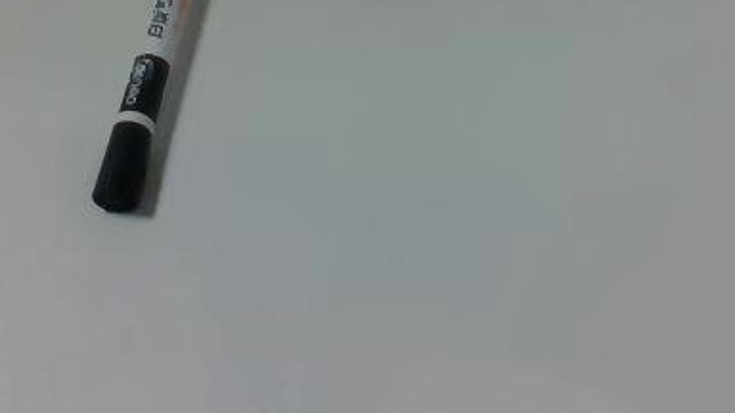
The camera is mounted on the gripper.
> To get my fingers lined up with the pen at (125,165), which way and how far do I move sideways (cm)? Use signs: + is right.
-7.5
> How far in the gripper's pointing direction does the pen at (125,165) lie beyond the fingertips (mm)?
275
